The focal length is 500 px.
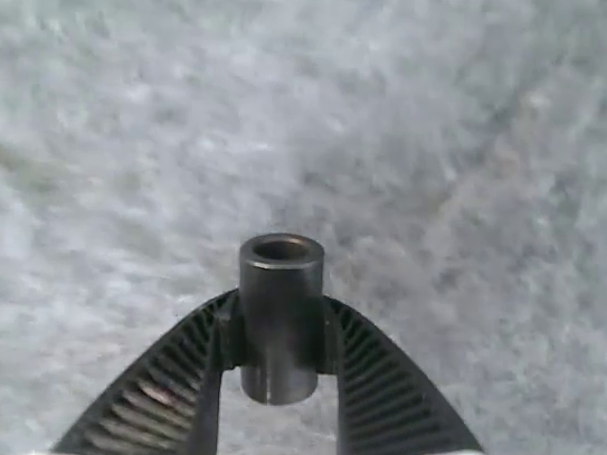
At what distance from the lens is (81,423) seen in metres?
0.08

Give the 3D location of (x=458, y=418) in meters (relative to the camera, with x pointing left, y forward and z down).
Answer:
(-0.026, 0.086, 0.033)

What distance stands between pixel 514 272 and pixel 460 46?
60 millimetres

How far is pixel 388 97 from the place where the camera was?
12.4cm

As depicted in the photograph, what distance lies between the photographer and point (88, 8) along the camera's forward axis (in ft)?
0.39

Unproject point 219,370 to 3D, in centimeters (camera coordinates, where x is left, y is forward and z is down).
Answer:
(1.7, 10.6, 3.0)

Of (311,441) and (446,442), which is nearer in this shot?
(446,442)

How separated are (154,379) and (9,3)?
9.4 cm

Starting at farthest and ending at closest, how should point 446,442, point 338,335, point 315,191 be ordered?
point 315,191
point 338,335
point 446,442

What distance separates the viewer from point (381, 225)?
0.432ft

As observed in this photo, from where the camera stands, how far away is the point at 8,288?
13.5 centimetres

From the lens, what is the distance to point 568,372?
0.466ft

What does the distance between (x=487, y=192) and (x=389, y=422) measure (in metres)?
0.07

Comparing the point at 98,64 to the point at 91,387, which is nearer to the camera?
the point at 98,64

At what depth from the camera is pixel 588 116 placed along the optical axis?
0.12m

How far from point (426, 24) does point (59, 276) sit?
11.3 centimetres

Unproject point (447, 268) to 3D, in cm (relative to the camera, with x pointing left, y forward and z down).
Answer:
(-3.9, 13.4, 1.1)

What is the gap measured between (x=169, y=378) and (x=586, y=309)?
11.1 cm

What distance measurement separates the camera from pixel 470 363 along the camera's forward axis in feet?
0.46

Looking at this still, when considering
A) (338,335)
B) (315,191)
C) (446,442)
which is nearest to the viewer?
(446,442)

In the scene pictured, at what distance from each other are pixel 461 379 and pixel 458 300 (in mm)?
24

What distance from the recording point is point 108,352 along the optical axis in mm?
140

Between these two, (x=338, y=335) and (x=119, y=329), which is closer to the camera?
(x=338, y=335)
